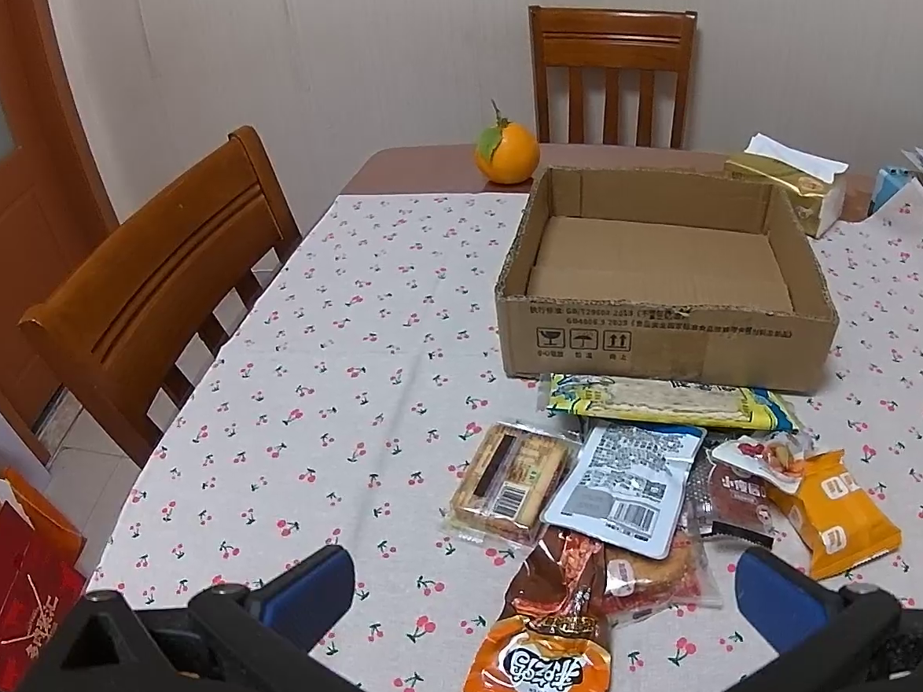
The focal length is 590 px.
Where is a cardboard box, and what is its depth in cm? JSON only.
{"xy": [666, 278], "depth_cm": 53.8}
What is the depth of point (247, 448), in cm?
42.6
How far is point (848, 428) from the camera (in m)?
0.42
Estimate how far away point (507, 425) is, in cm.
41.2
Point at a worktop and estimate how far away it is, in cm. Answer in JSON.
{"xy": [318, 357], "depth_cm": 49.8}
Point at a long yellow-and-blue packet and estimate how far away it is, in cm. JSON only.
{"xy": [671, 407], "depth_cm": 40.2}
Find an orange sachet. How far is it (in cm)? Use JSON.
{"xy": [541, 659], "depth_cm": 30.1}
